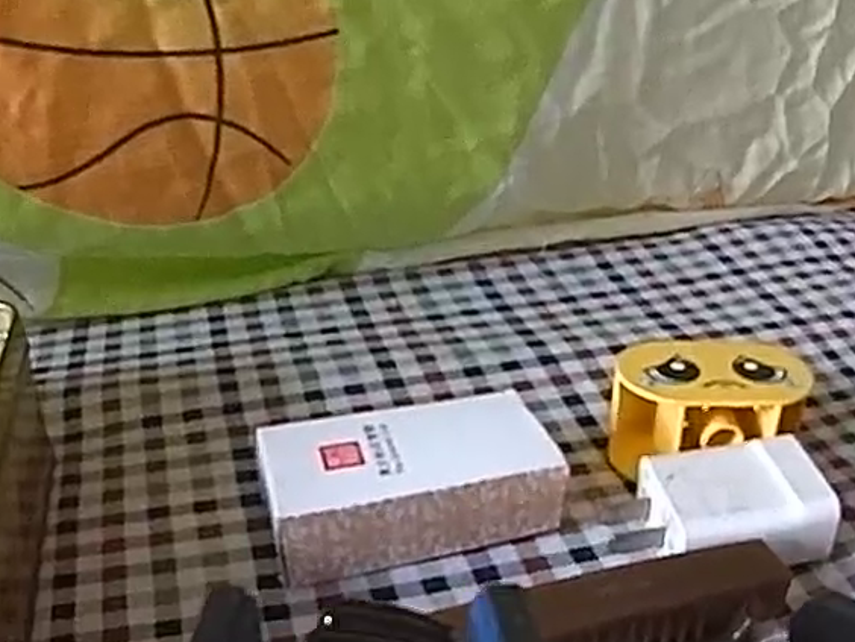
With respect to the white box seen at 369,489, the brown comb seen at 613,626 is positioned to the right in the frame.
The vertical direction in the picture that takes the white box seen at 369,489 to the brown comb seen at 613,626 is down.
